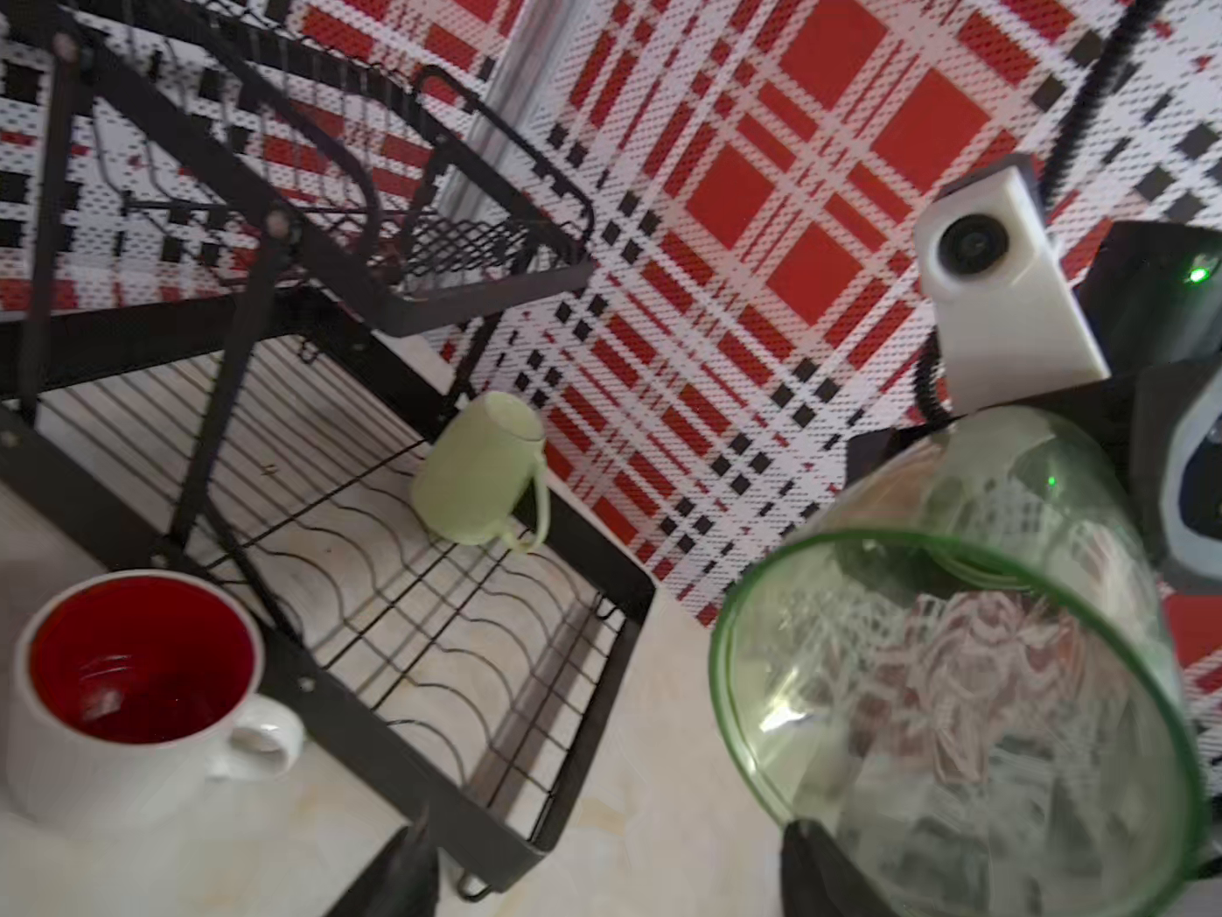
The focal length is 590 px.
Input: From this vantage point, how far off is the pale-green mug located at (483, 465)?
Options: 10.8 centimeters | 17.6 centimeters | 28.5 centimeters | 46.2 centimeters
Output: 46.2 centimeters
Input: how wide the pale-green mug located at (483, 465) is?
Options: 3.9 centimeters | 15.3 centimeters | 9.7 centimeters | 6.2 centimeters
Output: 9.7 centimeters
